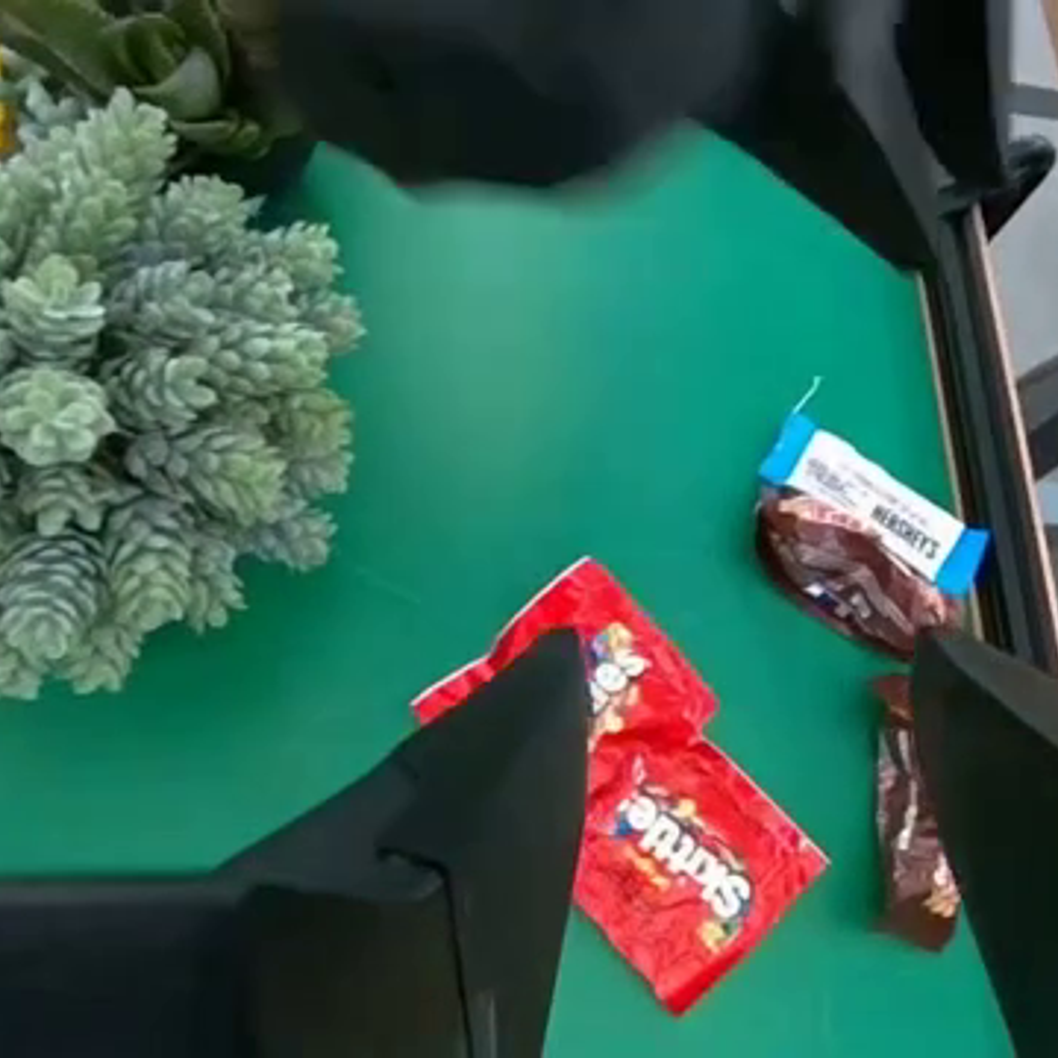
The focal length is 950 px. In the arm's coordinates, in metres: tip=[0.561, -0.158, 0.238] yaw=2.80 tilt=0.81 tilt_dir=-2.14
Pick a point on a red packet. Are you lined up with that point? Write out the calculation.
Red packet: at (653, 800)
Going straight down, the gripper lands at: (526, 860)
Offset right in the picture ≈ 0.042 m
Offset up in the picture ≈ 0.020 m
Picture right, in the arm's axes = (cos(yaw), sin(yaw)) = (cos(2.80), sin(2.80)) = (-0.942, 0.335)
Picture up, in the arm's axes = (-sin(yaw), cos(yaw)) = (-0.335, -0.942)
Move = offset right × picture right + offset up × picture up = 0.042 × (-0.942, 0.335) + 0.020 × (-0.335, -0.942) = (-0.046, -0.005) m
New position = tip + move = (0.561, -0.158) + (-0.046, -0.005) = (0.515, -0.163) m
Length of the move = √((-0.046)² + (-0.005)²) = 0.046 m
Lined up (within 0.02 m)? 0.046 ≥ 0.02, so no
